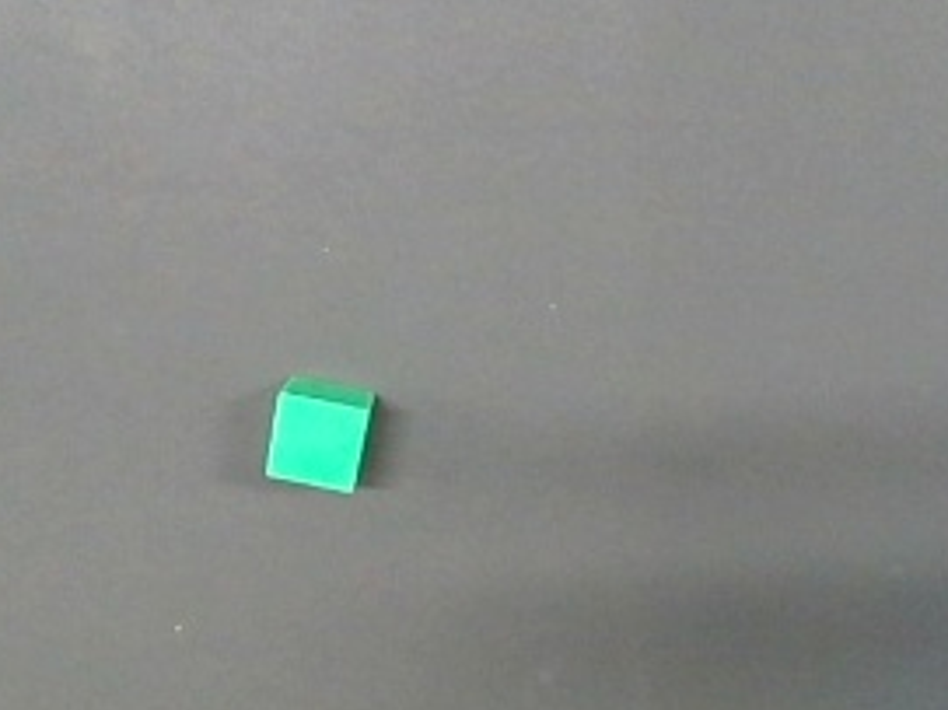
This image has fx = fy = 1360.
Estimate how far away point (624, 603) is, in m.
0.585
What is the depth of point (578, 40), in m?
0.547
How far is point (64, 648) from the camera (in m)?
0.591
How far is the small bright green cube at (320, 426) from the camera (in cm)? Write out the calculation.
Real size ≈ 4.2 cm
Opposite edges: (309, 483), (329, 384)
Size in the image = √((329 - 309)² + (483 - 384)²) = 101 px
Depth = focal length · real size / size in the image = 1360 · 4.2 / 101 = 56.6 cm
